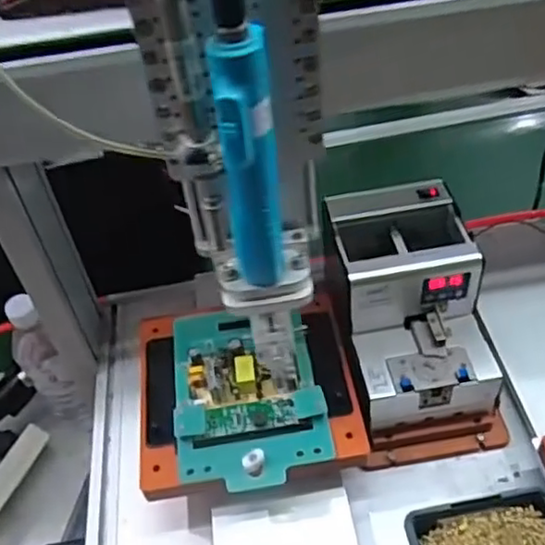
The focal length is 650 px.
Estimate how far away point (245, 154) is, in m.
0.37
